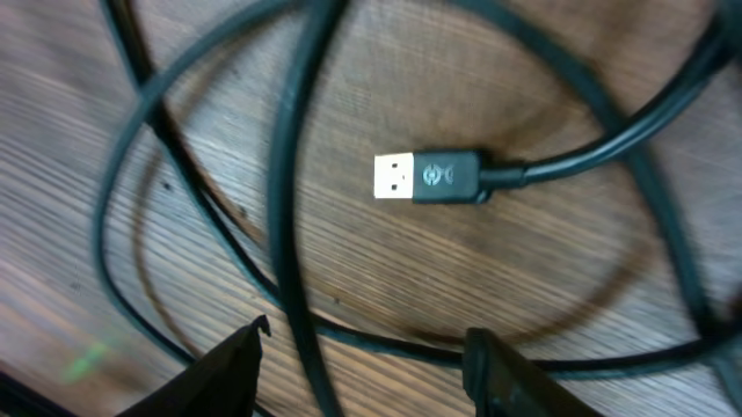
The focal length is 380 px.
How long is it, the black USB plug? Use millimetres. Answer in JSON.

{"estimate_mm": 30}

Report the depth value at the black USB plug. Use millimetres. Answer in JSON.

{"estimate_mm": 101}

